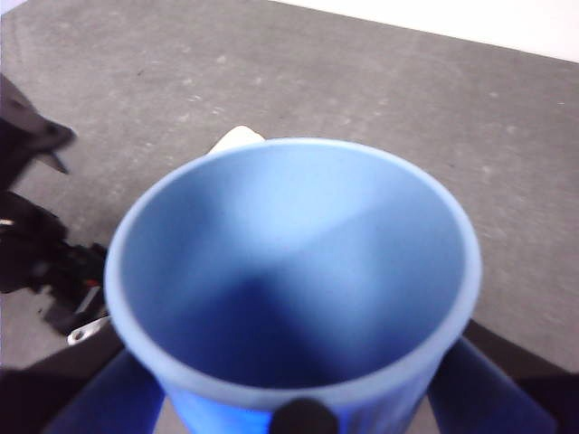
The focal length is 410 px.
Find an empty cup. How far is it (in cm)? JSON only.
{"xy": [290, 271], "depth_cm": 13.1}
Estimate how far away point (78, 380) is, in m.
0.07
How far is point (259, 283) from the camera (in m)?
0.13
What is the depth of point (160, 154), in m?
0.50
